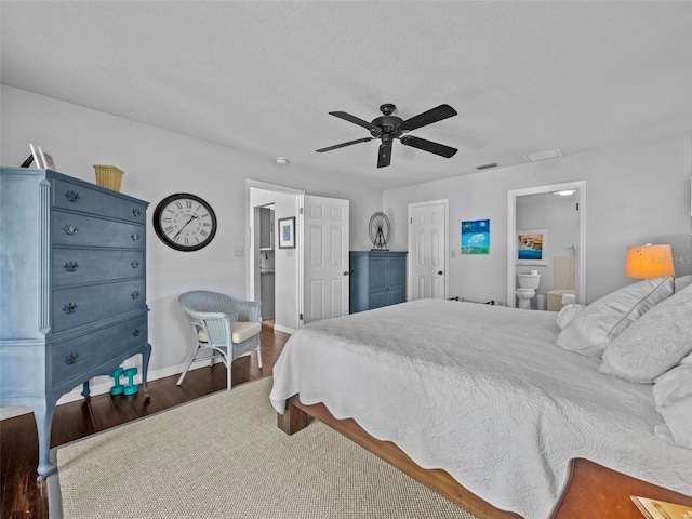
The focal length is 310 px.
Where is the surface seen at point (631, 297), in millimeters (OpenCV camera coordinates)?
(1357, 182, 1461)

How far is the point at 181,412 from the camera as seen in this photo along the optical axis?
2.36 meters

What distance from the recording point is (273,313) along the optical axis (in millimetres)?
5918

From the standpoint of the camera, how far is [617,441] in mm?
931

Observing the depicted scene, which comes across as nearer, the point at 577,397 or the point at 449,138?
the point at 577,397

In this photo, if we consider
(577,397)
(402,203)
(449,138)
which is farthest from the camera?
(402,203)

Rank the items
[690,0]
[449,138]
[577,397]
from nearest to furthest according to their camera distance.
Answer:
[577,397] < [690,0] < [449,138]

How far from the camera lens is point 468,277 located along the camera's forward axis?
187 inches

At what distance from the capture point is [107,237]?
2227 millimetres

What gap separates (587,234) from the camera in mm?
3711

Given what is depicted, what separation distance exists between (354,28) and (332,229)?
3129 millimetres

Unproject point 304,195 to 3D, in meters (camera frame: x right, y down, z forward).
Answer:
(-0.59, -0.92, 4.39)

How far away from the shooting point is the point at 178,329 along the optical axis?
3203 millimetres

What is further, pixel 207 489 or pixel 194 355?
pixel 194 355

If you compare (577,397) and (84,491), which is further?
(84,491)

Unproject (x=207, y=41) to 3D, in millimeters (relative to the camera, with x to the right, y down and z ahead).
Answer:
(-816, -1279, 1808)

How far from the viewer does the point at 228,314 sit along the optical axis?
2861mm

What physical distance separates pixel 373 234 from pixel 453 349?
412 cm

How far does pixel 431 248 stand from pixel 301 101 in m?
3.43

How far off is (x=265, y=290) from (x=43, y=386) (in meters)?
4.17

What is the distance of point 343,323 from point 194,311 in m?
1.51

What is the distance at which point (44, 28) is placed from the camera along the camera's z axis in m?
1.72

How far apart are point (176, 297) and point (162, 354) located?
22.3 inches
